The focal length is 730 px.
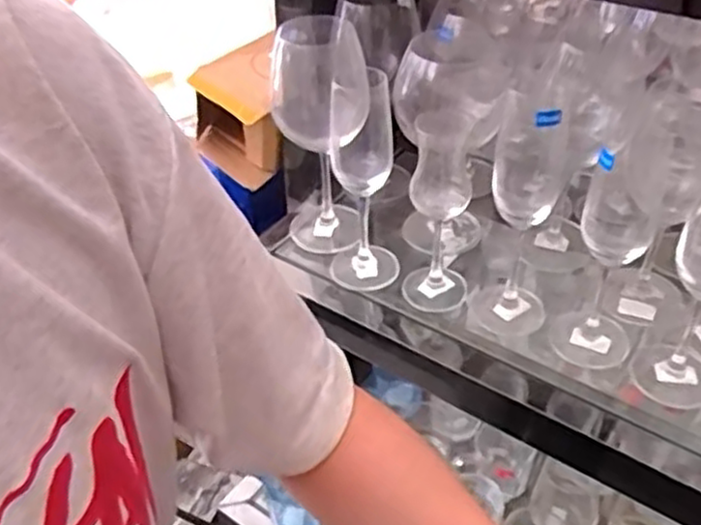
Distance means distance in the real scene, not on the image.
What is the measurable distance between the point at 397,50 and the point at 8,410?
615 millimetres

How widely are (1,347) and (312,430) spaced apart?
0.198 metres

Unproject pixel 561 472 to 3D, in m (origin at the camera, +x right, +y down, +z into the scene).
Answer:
(0.260, 0.259, 0.890)

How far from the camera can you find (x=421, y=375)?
2.155ft

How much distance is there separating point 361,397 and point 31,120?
25.9 centimetres

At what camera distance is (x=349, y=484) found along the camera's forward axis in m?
0.412

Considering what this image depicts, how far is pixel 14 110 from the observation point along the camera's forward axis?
0.249m

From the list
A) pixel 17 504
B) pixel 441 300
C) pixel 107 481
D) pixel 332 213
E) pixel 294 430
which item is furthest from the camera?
pixel 332 213

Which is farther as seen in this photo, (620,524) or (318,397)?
(620,524)

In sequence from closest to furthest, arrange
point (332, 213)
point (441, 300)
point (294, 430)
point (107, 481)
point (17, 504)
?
point (17, 504) → point (107, 481) → point (294, 430) → point (441, 300) → point (332, 213)

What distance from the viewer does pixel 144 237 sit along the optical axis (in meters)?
0.304

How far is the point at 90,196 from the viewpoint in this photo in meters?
0.271

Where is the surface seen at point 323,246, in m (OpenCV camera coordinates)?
(-0.029, -0.018, 0.774)

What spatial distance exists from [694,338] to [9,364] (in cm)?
58.1

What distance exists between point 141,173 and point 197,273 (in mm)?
51

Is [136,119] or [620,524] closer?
[136,119]

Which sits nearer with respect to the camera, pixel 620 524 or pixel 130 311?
pixel 130 311

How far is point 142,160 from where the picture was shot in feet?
0.981

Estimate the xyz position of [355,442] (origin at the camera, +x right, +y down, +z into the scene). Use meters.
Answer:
(0.003, 0.105, 0.423)

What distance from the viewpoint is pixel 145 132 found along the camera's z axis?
0.980 ft

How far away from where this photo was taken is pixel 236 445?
1.288 feet

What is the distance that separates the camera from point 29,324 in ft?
0.801

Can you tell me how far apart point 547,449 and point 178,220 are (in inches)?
16.53
